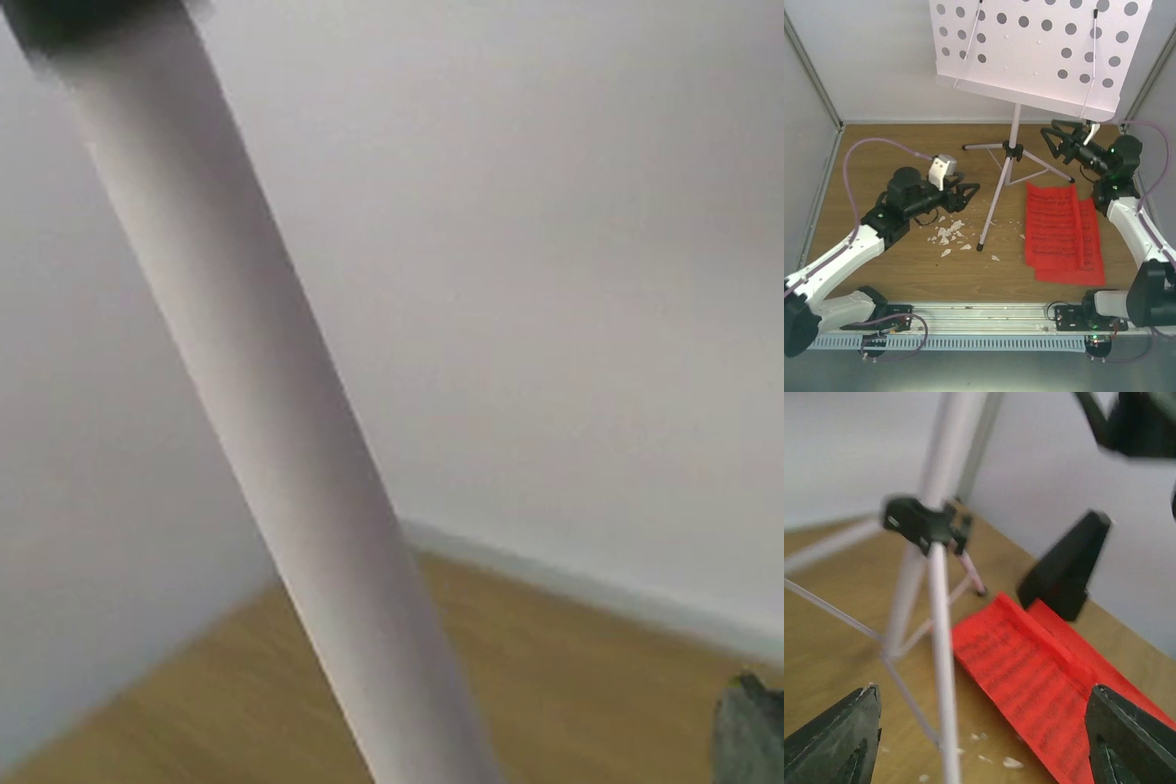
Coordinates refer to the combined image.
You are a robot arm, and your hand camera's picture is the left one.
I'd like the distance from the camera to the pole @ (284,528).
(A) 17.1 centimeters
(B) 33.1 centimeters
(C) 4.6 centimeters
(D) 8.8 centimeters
A
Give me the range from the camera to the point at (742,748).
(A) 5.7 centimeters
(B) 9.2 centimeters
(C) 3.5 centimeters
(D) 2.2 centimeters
B
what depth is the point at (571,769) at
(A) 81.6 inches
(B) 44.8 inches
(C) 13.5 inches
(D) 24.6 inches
D
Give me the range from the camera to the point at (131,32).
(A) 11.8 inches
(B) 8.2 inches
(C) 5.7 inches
C
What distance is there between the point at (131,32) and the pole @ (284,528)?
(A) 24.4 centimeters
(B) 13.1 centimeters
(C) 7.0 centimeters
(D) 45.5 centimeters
C
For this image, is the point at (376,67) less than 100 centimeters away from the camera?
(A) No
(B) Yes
B
